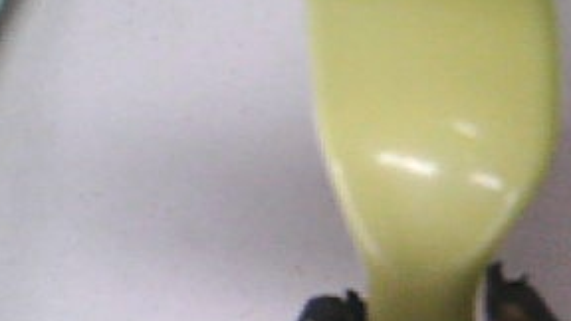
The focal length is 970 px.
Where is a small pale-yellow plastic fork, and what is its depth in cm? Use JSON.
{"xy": [433, 58], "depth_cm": 11.0}
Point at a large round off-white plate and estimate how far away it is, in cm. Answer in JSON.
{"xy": [119, 230], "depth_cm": 18.1}
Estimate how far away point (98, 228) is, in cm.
18.1
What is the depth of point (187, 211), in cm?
18.0
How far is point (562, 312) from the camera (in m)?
0.177
